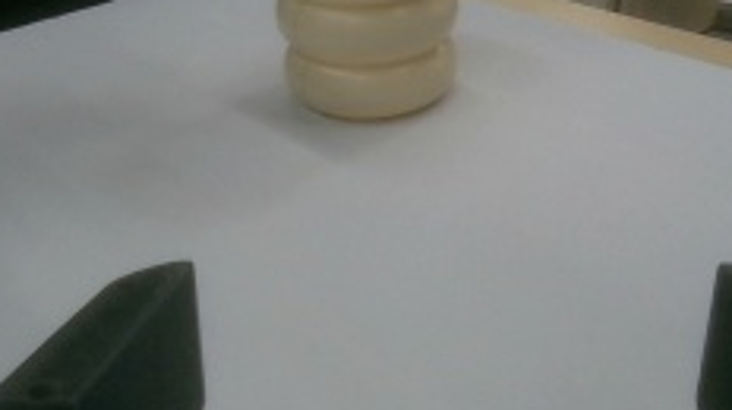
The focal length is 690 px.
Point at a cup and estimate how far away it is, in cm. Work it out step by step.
Pixel: (367, 4)
Opposite edges: (279, 9), (455, 9)
Size in pixels = 455 - 279 = 176 px
Real size ≈ 9.6 cm
Depth = focal length · real size / size in pixels = 690 · 9.6 / 176 = 37.6 cm
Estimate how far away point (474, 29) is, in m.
0.494
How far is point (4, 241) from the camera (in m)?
0.317
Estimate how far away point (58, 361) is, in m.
0.073
